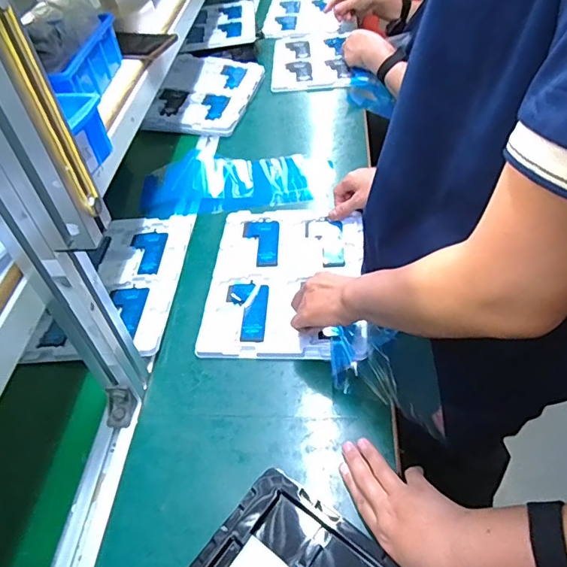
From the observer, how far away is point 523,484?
1.276 meters

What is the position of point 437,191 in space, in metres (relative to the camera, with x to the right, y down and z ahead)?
(0.132, -0.079, 0.412)

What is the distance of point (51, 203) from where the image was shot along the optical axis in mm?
367

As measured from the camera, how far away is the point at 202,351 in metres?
0.625

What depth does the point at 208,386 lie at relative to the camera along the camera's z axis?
595mm

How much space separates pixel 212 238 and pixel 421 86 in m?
0.466

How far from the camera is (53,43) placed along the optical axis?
63.0 centimetres

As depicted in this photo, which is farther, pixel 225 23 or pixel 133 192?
pixel 225 23

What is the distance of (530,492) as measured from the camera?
4.164 ft

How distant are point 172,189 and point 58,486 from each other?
1.742ft

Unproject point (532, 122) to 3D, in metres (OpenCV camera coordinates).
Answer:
(0.118, -0.076, 0.228)

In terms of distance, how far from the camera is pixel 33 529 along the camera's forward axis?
1.653ft

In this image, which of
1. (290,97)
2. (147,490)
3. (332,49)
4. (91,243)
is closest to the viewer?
(91,243)

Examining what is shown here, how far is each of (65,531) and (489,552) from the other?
0.407 meters

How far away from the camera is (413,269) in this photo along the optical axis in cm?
36.0

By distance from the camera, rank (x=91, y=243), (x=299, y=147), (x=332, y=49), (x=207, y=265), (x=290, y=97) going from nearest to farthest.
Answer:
(x=91, y=243)
(x=207, y=265)
(x=299, y=147)
(x=290, y=97)
(x=332, y=49)

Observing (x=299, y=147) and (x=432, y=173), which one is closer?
(x=432, y=173)

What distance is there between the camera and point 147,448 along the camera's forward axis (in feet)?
1.791

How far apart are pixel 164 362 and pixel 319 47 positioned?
0.980m

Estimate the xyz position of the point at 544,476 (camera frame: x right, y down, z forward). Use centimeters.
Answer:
(69.5, 51.3, 127.9)

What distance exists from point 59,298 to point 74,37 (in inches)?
15.22

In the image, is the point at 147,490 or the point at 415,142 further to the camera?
the point at 147,490

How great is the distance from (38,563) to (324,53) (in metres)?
1.199
